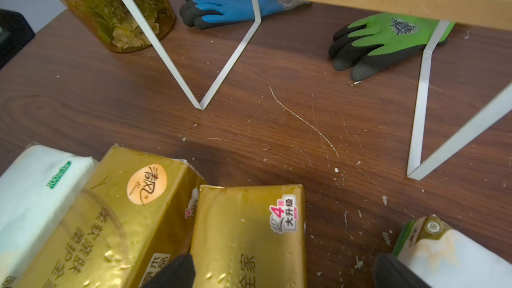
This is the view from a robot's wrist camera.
the green glove at <388, 38> fingertip range	33.1cm
